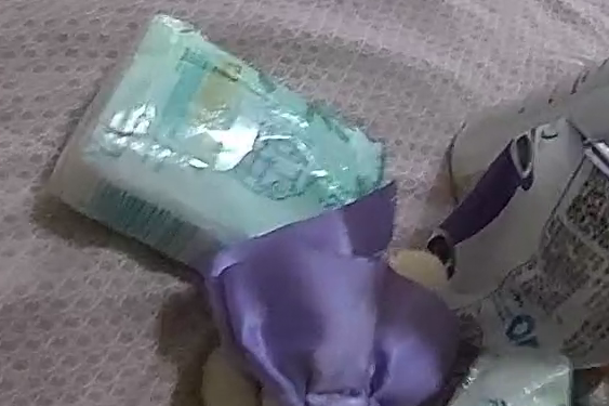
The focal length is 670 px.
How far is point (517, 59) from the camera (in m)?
0.237
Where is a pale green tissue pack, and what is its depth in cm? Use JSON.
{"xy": [193, 152], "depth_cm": 15.3}
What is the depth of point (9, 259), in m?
0.155
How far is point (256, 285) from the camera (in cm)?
14.2
